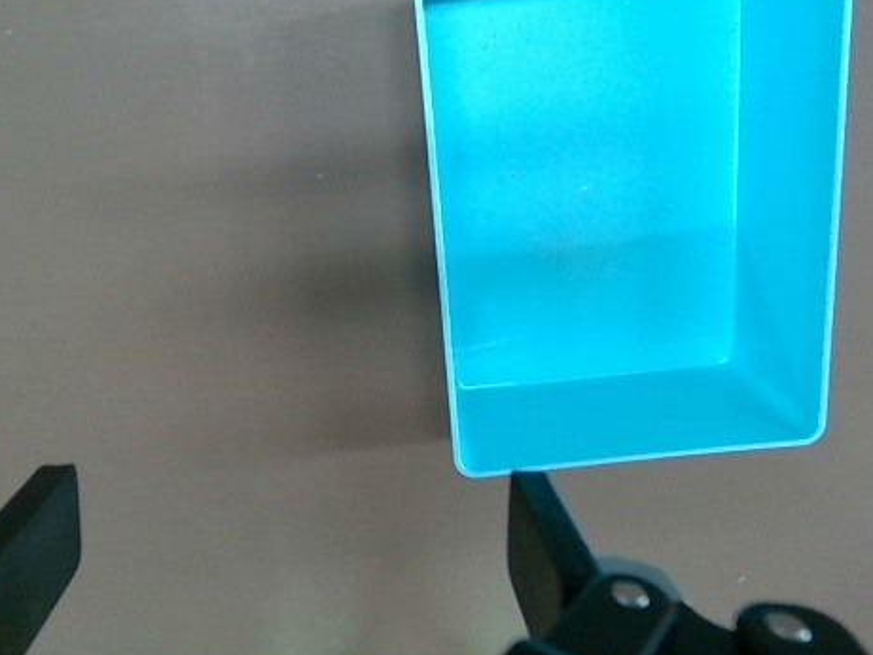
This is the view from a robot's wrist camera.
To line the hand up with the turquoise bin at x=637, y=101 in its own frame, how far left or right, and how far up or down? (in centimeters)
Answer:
Right: 21.6 cm / up: 10.4 cm.
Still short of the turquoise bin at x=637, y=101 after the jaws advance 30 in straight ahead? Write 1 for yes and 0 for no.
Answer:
0
